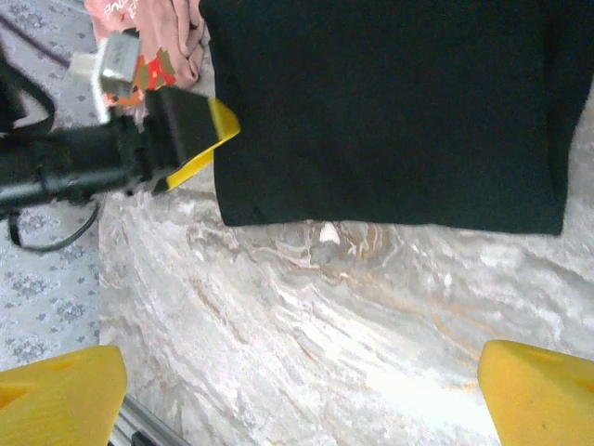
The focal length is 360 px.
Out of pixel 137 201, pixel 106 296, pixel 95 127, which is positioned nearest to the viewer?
pixel 95 127

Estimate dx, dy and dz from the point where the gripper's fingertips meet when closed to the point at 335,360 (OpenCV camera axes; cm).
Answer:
(3.1, 8.3, 21.8)

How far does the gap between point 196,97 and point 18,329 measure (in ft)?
1.993

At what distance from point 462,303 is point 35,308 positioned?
0.713 meters

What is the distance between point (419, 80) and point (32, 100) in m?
0.273

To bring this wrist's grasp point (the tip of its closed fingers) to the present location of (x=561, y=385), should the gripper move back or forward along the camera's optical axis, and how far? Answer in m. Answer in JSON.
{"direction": "back", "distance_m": 0.026}

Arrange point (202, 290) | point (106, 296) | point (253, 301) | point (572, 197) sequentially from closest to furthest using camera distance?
point (572, 197) < point (253, 301) < point (202, 290) < point (106, 296)

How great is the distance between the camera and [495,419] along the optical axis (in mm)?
88

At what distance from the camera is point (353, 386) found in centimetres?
30.0

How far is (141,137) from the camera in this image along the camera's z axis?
0.271m

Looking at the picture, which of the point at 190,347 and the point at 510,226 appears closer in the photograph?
the point at 510,226

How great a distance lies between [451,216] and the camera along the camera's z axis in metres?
0.238

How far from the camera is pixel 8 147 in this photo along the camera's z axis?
250 millimetres

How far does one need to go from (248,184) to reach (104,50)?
16.0 cm

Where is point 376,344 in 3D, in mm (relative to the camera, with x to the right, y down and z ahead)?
(61, 95, 285)

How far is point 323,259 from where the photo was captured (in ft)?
1.042

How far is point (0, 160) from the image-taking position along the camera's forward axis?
24.6 centimetres

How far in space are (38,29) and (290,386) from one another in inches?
28.32

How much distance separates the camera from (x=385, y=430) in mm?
281

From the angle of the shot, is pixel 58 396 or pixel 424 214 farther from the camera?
pixel 424 214

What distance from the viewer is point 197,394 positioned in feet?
1.495

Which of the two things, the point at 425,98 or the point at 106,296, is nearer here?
the point at 425,98

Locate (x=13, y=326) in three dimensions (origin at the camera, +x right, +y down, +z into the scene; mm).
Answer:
(-492, 178, 620)

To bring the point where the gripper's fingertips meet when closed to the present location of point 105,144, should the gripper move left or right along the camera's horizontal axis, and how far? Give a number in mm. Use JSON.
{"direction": "left", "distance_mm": 148}

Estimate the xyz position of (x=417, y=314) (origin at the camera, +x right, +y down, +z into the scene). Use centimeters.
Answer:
(8.6, 6.6, 26.2)

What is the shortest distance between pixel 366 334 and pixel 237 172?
0.193m

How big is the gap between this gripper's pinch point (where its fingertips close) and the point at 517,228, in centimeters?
18.0
